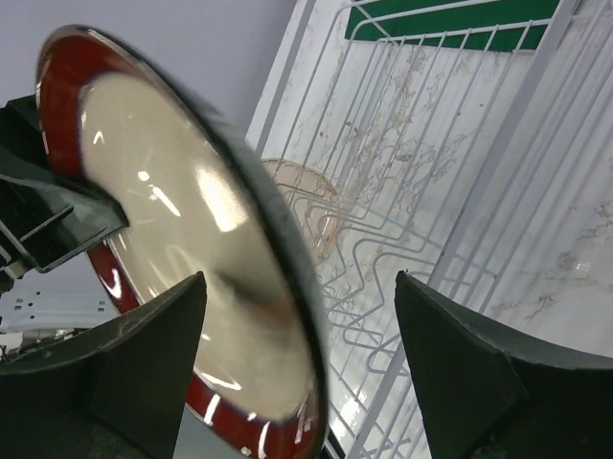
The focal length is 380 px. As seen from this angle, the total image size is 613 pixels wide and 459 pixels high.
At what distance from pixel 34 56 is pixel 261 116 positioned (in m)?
0.401

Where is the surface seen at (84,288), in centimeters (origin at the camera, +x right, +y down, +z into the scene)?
(-48.4, 12.8, 81.8)

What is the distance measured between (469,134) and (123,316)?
336mm

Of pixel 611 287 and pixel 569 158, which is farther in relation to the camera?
pixel 569 158

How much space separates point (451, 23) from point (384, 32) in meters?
0.103

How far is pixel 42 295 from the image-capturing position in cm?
53.0

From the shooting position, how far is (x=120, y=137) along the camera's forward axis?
15.7cm

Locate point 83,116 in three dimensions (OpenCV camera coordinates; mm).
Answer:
(-100, -52, 168)

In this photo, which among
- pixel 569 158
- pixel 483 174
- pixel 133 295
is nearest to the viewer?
pixel 133 295

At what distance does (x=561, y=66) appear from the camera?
288mm

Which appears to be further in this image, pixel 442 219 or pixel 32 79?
pixel 32 79

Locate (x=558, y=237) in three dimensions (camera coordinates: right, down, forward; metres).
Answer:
(0.182, 0.005, 0.266)

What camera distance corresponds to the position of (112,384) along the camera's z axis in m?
0.076

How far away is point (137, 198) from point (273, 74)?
65.0 centimetres

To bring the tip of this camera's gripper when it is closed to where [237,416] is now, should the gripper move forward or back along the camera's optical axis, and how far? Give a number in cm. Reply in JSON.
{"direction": "forward", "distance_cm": 3.4}

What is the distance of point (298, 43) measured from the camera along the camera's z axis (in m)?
0.682

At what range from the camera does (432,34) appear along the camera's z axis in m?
0.400

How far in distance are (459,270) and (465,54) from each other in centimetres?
21.4

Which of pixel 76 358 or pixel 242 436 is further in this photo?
pixel 242 436

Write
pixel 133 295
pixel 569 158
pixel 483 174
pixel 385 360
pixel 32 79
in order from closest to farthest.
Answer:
pixel 133 295 < pixel 569 158 < pixel 483 174 < pixel 385 360 < pixel 32 79

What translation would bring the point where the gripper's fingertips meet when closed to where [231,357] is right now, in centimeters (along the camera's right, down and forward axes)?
(-3.1, 3.6, 1.9)

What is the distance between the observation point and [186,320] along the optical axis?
0.122m

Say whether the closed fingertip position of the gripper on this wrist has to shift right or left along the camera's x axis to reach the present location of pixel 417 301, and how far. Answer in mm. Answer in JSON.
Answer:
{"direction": "right", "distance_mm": 38}

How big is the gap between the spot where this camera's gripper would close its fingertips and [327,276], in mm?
331

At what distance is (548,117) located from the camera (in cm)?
28.9

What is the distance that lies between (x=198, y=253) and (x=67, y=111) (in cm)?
9.2

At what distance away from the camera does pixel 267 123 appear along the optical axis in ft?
2.373
